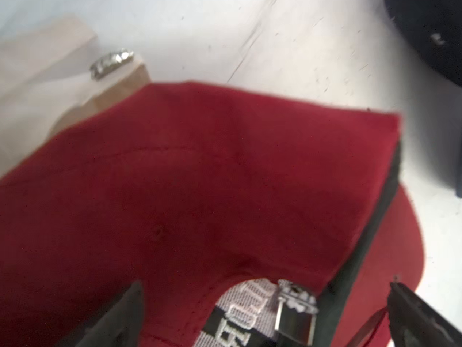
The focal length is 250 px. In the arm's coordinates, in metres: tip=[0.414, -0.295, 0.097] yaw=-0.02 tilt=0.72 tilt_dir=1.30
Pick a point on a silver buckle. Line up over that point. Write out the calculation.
Silver buckle: at (296, 314)
Going straight down, the gripper lands at: (253, 276)
Offset right in the picture: about 0.020 m
Offset up in the picture: about -0.016 m
Picture right, in the arm's axes = (cos(yaw), sin(yaw)) = (cos(-0.02), sin(-0.02)) = (1.000, -0.020)
Picture up, in the arm's axes = (-sin(yaw), cos(yaw)) = (0.020, 1.000)
Move = offset right * picture right + offset up * picture up = 0.020 * (1.000, -0.020) + (-0.016) * (0.020, 1.000) = (0.020, -0.016) m
Target = tip + move = (0.414, -0.295) + (0.020, -0.016) = (0.434, -0.311) m
Distance to move = sqrt(0.020^2 + (-0.016)^2) = 0.026 m
Lined up before the move (within 0.02 m)? 0.026 >= 0.02, so no
